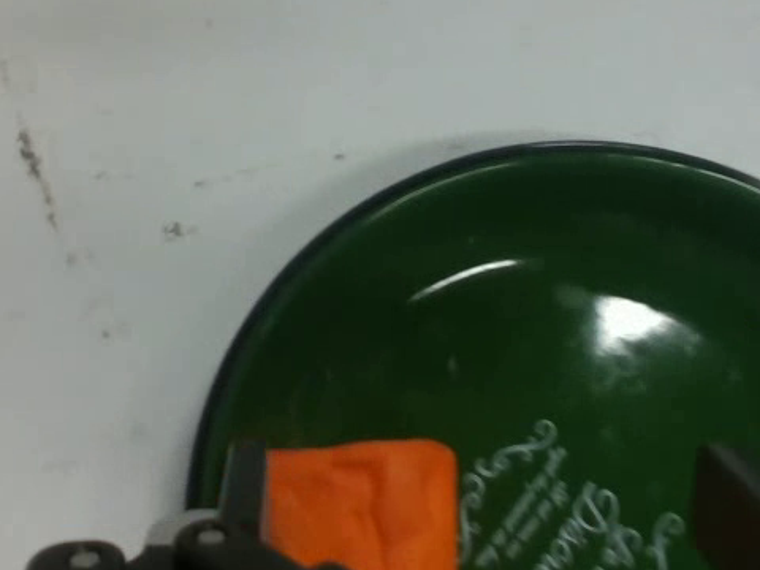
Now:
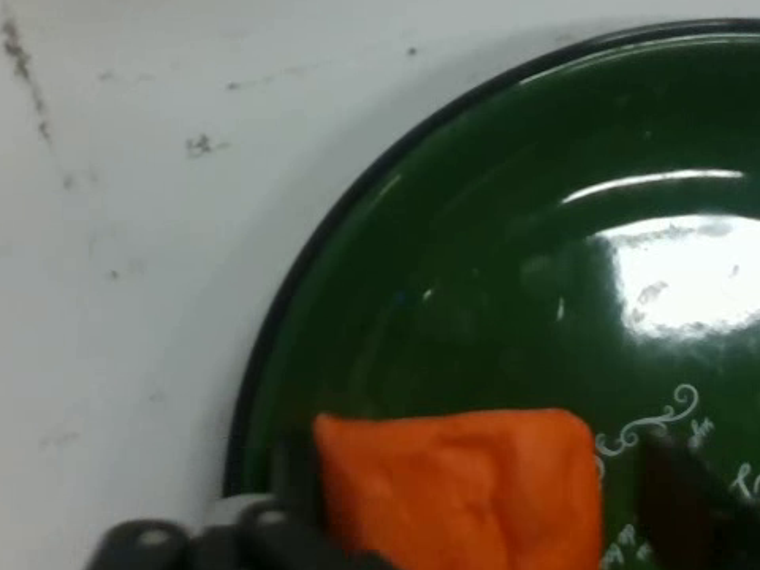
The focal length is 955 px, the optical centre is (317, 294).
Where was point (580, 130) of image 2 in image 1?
[463, 223]
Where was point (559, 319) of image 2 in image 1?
[450, 369]
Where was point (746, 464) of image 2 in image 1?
[590, 483]
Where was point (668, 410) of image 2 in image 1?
[531, 440]
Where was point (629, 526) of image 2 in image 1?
[500, 531]
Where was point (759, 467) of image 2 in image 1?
[600, 485]
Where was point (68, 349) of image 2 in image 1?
[68, 393]
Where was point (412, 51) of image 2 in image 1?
[339, 156]
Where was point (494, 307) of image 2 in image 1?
[399, 360]
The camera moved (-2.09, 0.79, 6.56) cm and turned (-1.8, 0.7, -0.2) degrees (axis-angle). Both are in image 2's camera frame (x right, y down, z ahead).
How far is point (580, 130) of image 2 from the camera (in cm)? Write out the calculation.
In image 1: (463, 223)
Lens distortion: small
Corrected for the turn = (463, 223) rotated by (1.8, -0.7, 0.2) degrees = (452, 193)
Parallax in x = 452 - 580 = -128 px
Pixels from centre = 452 - 317 = 135 px
Depth = (focal length * move right - pixels from centre * move ahead) / parallax = (955 * (-2.09) - 135 * 6.56) / (-128) = (-1995.95 - 885.6) / (-128) = -2881.55 / (-128) = 22.5 cm
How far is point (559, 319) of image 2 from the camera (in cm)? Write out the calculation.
In image 1: (450, 369)
Lens distortion: small
Corrected for the turn = (450, 369) rotated by (1.8, -0.7, 0.2) degrees = (438, 339)
Parallax in x = 438 - 559 = -121 px
Pixels from centre = 438 - 317 = 121 px
Depth = (focal length * move right - pixels from centre * move ahead) / parallax = (955 * (-2.09) - 121 * 6.56) / (-121) = (-1995.95 - 793.76) / (-121) = -2789.71 / (-121) = 23.1 cm
